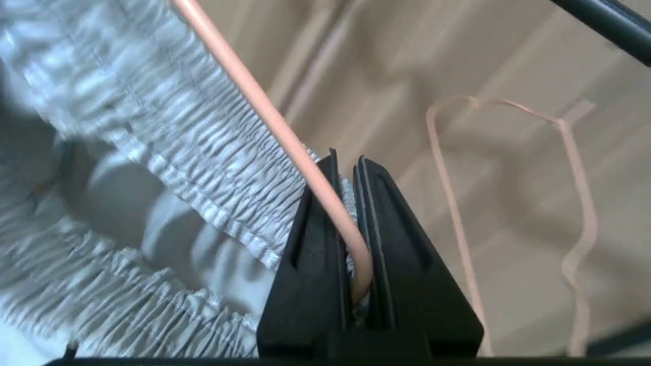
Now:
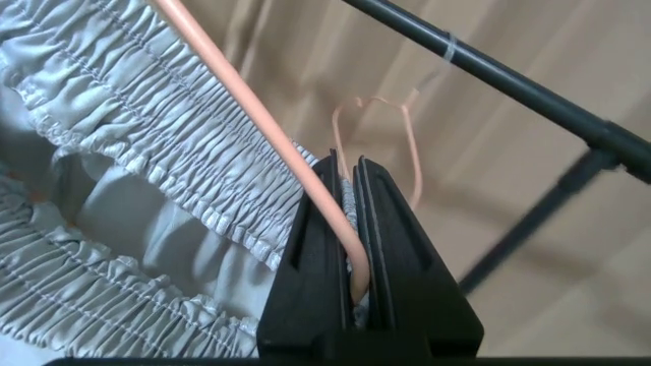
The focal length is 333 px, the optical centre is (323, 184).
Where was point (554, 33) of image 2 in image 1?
out of view
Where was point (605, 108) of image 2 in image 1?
out of view
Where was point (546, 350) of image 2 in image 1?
out of view
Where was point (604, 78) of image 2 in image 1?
out of view
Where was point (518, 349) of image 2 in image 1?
out of view
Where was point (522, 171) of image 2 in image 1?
out of view
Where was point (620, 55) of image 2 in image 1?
out of view
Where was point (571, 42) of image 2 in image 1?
out of view
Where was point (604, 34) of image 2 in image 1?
out of view
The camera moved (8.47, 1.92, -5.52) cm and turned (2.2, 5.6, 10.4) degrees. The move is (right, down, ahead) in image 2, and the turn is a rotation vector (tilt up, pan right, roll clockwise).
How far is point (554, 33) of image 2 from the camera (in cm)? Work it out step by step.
Match in image 1: out of view, so can't triangulate
Estimated depth ≈ 45.0 cm
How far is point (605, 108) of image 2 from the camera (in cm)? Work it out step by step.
Match in image 1: out of view, so can't triangulate
Estimated depth ≈ 44.7 cm
